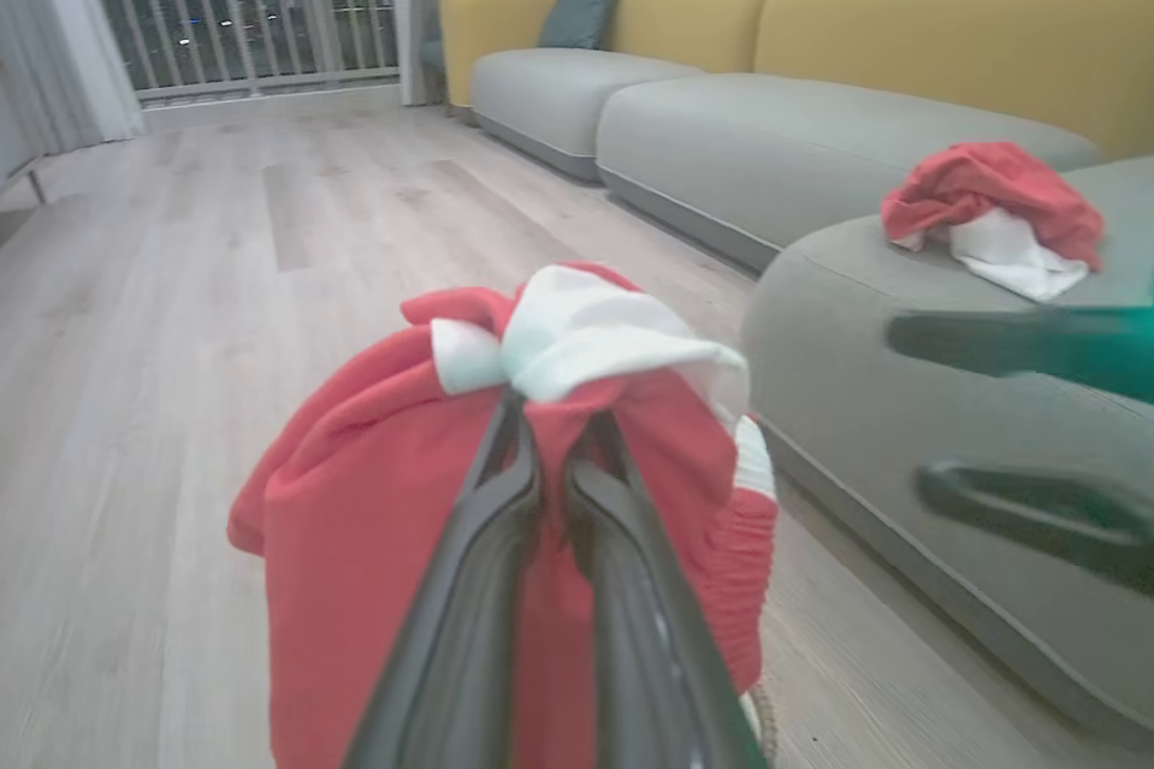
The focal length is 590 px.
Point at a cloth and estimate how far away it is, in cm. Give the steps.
Location: (983, 191)
Edge pixels: (910, 175), (1095, 250)
Size in pixels = sqrt((1095 - 910)^2 + (250 - 175)^2) = 200 px
True size: about 19.1 cm
Depth = focal length * true size / size in pixels = 590 * 19.1 / 200 = 56.3 cm
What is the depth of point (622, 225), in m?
1.779
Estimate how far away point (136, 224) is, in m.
1.951
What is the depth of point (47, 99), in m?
2.946
